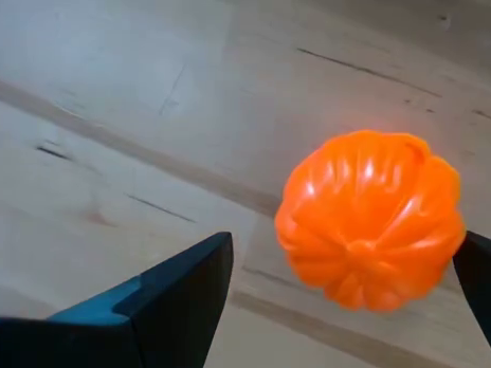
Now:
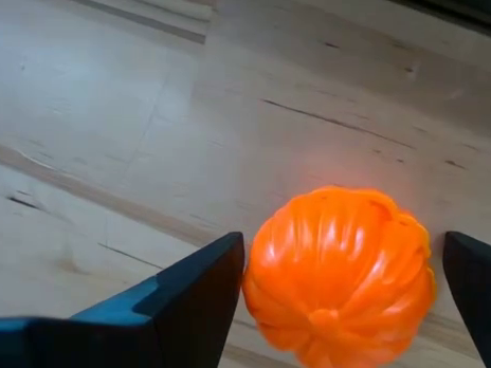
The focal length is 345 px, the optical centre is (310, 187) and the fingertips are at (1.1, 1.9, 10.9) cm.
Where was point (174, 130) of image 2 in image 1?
[206, 80]
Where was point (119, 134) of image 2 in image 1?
[150, 84]
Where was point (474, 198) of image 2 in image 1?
out of view
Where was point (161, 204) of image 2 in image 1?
[190, 155]
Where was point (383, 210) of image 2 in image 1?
[417, 152]
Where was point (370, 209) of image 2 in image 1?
[406, 150]
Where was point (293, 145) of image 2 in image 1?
[326, 95]
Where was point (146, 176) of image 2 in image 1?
[176, 126]
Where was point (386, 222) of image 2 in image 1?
[421, 162]
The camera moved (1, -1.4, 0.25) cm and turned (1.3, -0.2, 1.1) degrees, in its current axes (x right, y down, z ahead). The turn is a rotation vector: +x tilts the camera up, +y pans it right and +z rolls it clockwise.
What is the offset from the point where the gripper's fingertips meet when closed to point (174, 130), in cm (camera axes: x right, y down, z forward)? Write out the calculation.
In image 1: (206, 80)
Lens distortion: small
With the camera's turn undone = (206, 80) rotated by (-1.3, 0.2, -1.1) degrees = (206, 91)
Parallax in y = 91 - 130 = -39 px
Pixels from centre = 91 - 187 = -96 px
Depth = (focal length · move down - pixels from centre · move ahead) / parallax = (345 · (-1.4) - (-96) · 0.25) / (-39) = (-483 - (-24)) / (-39) = -459 / (-39) = 11.8 cm
Right of the camera = (x - centre x) · depth / focal length = (174 - 310) · 11.8 / 345 = -4.7 cm
Down from the camera = (y - centre y) · depth / focal length = (130 - 187) · 11.8 / 345 = -1.9 cm
From the fingertips = (right, down, depth) - fingertips = (-4.7, -1.9, 11.8) - (1.1, 1.9, 10.9) = (-5.8, -3.8, 0.9) cm
Would the fingertips close on that exact spot? no
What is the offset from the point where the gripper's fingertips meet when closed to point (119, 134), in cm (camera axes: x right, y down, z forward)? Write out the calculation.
In image 1: (150, 84)
Lens distortion: small
With the camera's turn undone = (150, 84) rotated by (-1.3, 0.2, -1.1) degrees = (151, 96)
Parallax in y = 96 - 134 = -38 px
Pixels from centre = 96 - 187 = -91 px
Depth = (focal length · move down - pixels from centre · move ahead) / parallax = (345 · (-1.4) - (-91) · 0.25) / (-38) = (-483 - (-22.75)) / (-38) = -460.25 / (-38) = 12.1 cm
Right of the camera = (x - centre x) · depth / focal length = (119 - 310) · 12.1 / 345 = -6.7 cm
Down from the camera = (y - centre y) · depth / focal length = (134 - 187) · 12.1 / 345 = -1.9 cm
From the fingertips = (right, down, depth) - fingertips = (-6.7, -1.9, 12.1) - (1.1, 1.9, 10.9) = (-7.8, -3.8, 1.2) cm
Would the fingertips close on that exact spot? no
